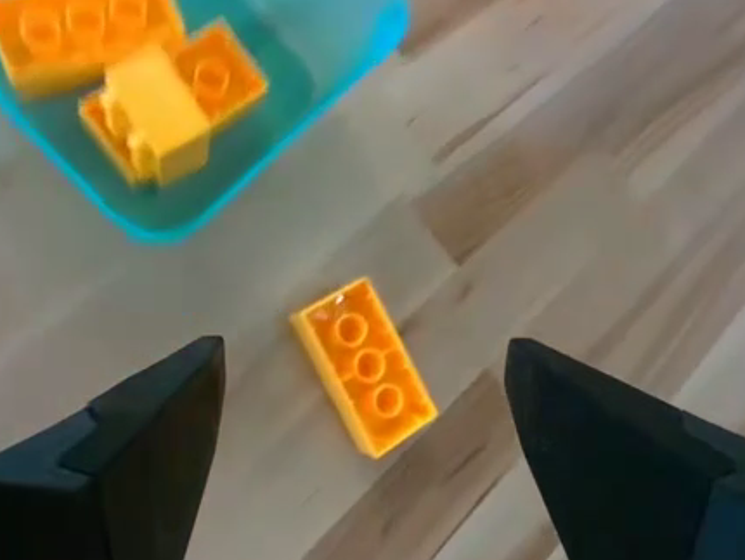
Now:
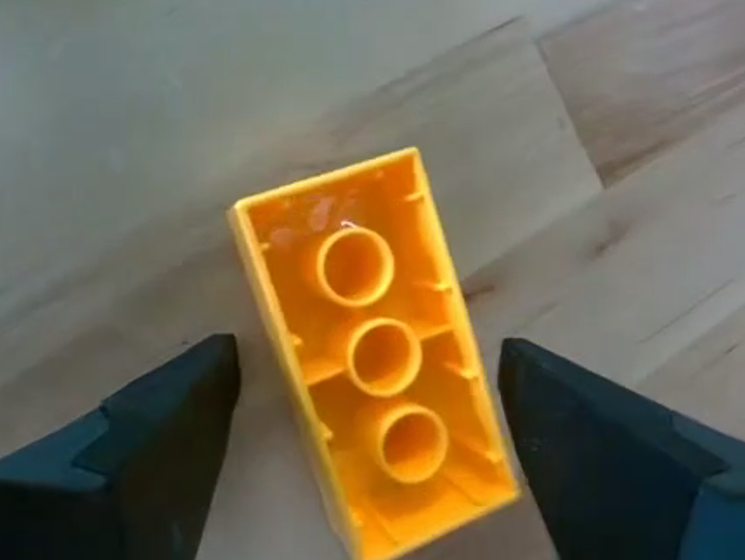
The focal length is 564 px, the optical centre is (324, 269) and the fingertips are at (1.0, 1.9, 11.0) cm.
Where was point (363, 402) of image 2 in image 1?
[364, 386]
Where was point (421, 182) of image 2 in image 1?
[371, 290]
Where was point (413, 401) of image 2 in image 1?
[385, 382]
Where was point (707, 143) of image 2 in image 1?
[508, 232]
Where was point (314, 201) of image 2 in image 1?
[329, 306]
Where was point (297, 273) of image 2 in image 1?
[327, 337]
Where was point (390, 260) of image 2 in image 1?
[365, 324]
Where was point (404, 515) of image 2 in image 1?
[388, 434]
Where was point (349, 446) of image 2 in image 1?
[361, 406]
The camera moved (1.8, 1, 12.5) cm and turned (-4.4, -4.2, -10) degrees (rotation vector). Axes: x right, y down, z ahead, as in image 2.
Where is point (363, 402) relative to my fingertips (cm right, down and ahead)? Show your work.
Same point in image 1: (364, 386)
Lens distortion: small
Without the rotation = (364, 386) rotated by (4.4, 4.2, 10) degrees = (388, 351)
Disparity in y = 351 - 402 = -51 px
Pixels from centre = 351 - 269 = 82 px
Depth = (focal length · move down - pixels from centre · move ahead) / disparity = (564 · 1 - 82 · 12.5) / (-51) = (564 - 1025) / (-51) = -461 / (-51) = 9.0 cm
Right of the camera = (x - centre x) · depth / focal length = (363 - 324) · 9.0 / 564 = 0.6 cm
Down from the camera = (y - centre y) · depth / focal length = (402 - 269) · 9.0 / 564 = 2.1 cm
Offset = (right, down, depth) - fingertips = (0.6, 2.1, 9.0) - (1.0, 1.9, 11.0) = (-0.4, 0.2, -2.0) cm
Is that point where the fingertips would close? yes
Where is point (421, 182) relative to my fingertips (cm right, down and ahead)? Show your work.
Same point in image 1: (371, 290)
Lens distortion: small
Without the rotation = (371, 290) rotated by (4.4, 4.2, 10) degrees = (412, 258)
Disparity in y = 258 - 182 = 76 px
Pixels from centre = 258 - 269 = -11 px
Depth = (focal length · move down - pixels from centre · move ahead) / disparity = (564 · 1 - (-11) · 12.5) / 76 = (564 - (-137.5)) / 76 = 701.5 / 76 = 9.2 cm
Right of the camera = (x - centre x) · depth / focal length = (421 - 324) · 9.2 / 564 = 1.6 cm
Down from the camera = (y - centre y) · depth / focal length = (182 - 269) · 9.2 / 564 = -1.4 cm
Offset = (right, down, depth) - fingertips = (1.6, -1.4, 9.2) - (1.0, 1.9, 11.0) = (0.6, -3.3, -1.8) cm
Is that point where the fingertips would close? no
